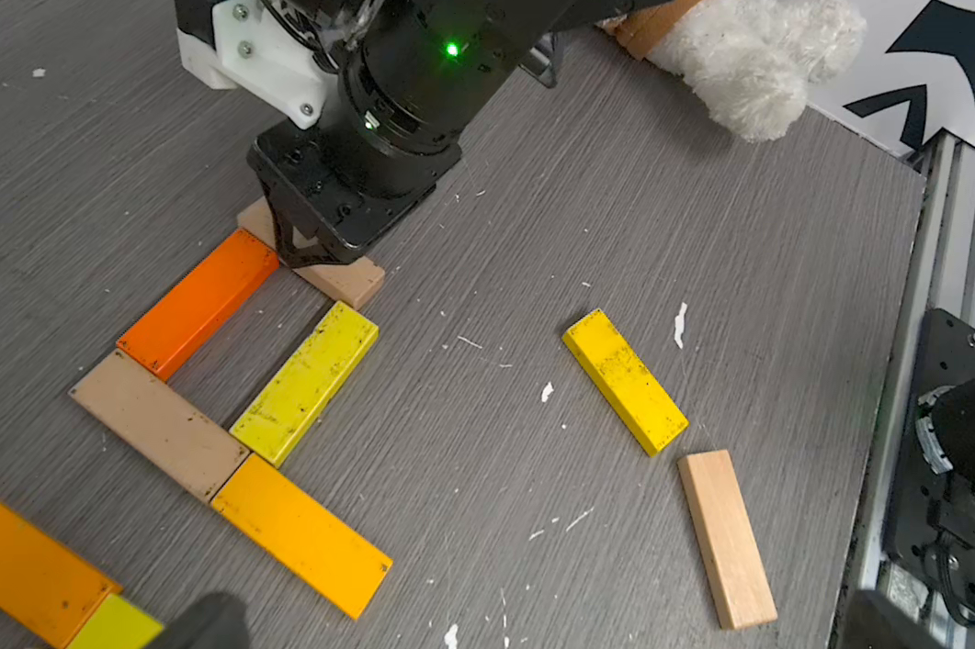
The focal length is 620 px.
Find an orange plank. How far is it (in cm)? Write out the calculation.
Position in the image: (299, 535)
Endpoints: (229, 479), (375, 592)
Size in pixels = √((375 − 229)² + (592 − 479)²) = 185 px
Actual size ≈ 9.1 cm
Distance = focal length × actual size / size in pixels = 620 × 9.1 / 185 = 30.5 cm
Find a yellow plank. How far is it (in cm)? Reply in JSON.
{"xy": [303, 384], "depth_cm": 34.1}
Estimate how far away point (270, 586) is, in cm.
30.7
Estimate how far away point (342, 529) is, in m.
0.31
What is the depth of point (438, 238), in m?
0.42
